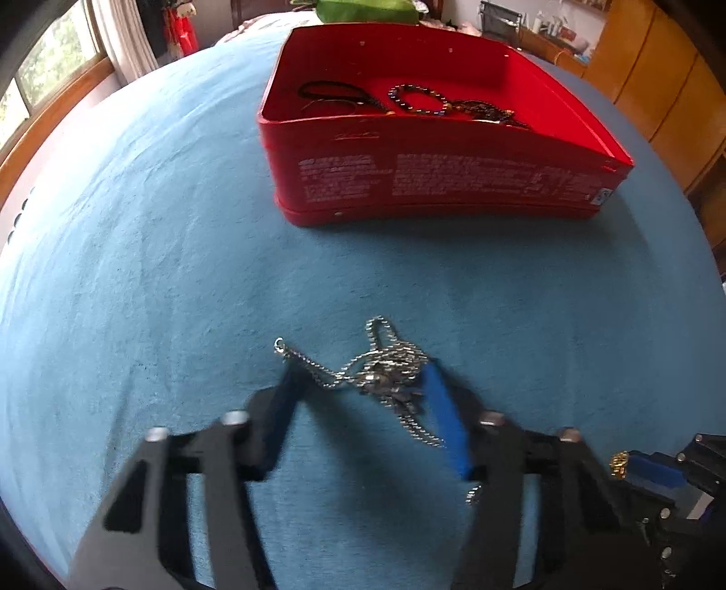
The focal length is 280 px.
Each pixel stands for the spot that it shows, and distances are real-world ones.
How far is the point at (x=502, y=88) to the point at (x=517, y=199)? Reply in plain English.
9.2 inches

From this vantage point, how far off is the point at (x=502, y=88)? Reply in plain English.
Its depth is about 9.5 inches.

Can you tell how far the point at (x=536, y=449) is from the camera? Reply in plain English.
Depth: 2.5 inches.

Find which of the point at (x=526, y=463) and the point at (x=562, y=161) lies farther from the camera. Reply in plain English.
The point at (x=562, y=161), I'd say.

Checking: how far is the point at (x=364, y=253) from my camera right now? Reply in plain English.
Estimated at 5.7 inches.

